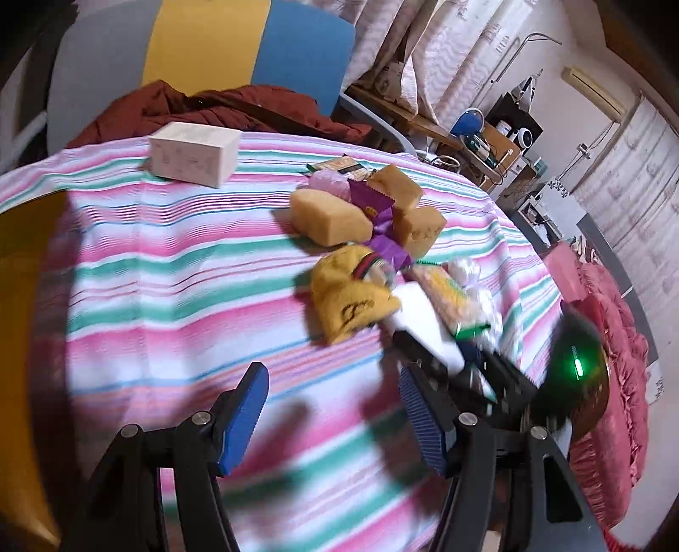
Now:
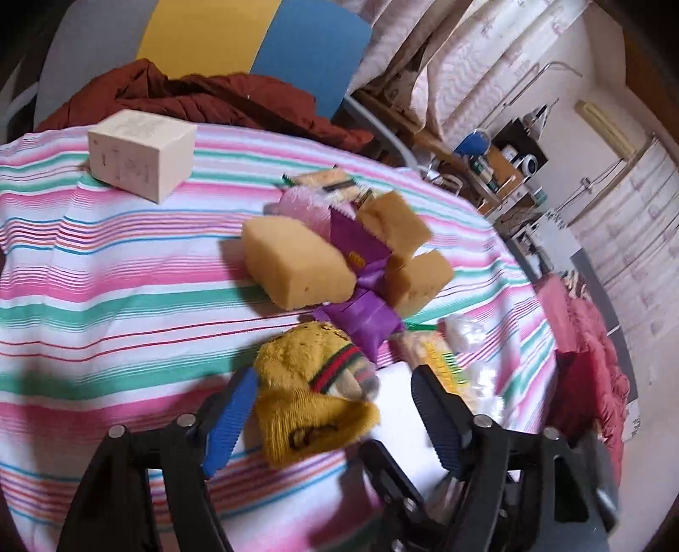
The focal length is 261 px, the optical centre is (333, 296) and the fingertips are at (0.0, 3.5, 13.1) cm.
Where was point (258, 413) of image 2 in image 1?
[316, 307]
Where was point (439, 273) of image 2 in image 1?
[433, 219]
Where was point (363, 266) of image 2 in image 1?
[376, 215]
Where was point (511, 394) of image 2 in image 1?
[513, 320]
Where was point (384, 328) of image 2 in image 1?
[397, 256]
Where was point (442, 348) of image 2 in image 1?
[446, 276]
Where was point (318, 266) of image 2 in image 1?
[346, 212]
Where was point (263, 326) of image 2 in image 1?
[312, 260]
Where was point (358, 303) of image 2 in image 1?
[376, 240]
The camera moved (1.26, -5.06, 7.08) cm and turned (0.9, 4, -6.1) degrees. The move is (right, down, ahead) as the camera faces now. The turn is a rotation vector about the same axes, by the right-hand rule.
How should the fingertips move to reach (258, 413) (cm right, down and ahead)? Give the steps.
Same point in image 1: (316, 307)
Lens distortion: too large to triangulate
Estimated depth ≈ 11.4 cm
Right of the camera ≈ -3.6 cm
Down from the camera ≈ 5.7 cm
From the fingertips = (right, down, depth) - fingertips = (-3.6, 5.7, 11.4) - (0.0, 3.5, 13.1) = (-3.6, 2.2, -1.7) cm
Between the fingers? maybe
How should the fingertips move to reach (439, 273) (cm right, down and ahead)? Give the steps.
Same point in image 1: (433, 219)
Lens distortion: too large to triangulate
Estimated depth ≈ 20.2 cm
Right of the camera ≈ 8.7 cm
Down from the camera ≈ -1.9 cm
From the fingertips = (right, down, depth) - fingertips = (8.7, -1.9, 20.2) - (0.0, 3.5, 13.1) = (8.7, -5.4, 7.1) cm
Between the fingers? no
